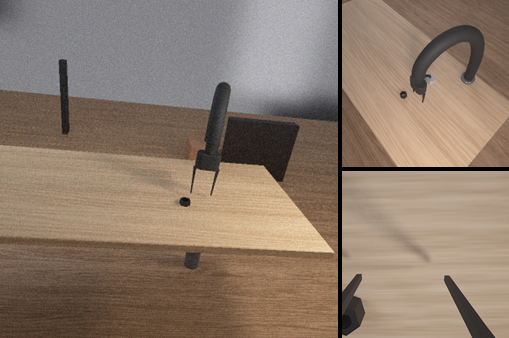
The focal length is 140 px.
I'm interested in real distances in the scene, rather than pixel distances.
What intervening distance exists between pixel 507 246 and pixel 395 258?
11.9 centimetres

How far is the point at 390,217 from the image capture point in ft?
0.43

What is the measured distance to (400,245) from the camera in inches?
5.60

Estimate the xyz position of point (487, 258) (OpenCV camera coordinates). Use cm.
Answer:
(6.5, 0.4, 15.9)

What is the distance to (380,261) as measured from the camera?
146 millimetres

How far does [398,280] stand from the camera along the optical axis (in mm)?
156

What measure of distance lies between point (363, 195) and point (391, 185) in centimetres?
2.7

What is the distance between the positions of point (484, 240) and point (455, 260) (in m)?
0.04

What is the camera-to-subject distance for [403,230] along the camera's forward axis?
137 mm

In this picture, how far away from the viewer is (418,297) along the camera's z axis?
167 mm

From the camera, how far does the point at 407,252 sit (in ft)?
0.48

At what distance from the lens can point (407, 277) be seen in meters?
0.16

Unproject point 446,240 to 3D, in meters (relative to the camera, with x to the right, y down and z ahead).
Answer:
(0.021, -0.015, 0.147)

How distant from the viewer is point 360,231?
5.20 inches

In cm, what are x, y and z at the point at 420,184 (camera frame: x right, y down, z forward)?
(-0.5, -6.5, 12.5)
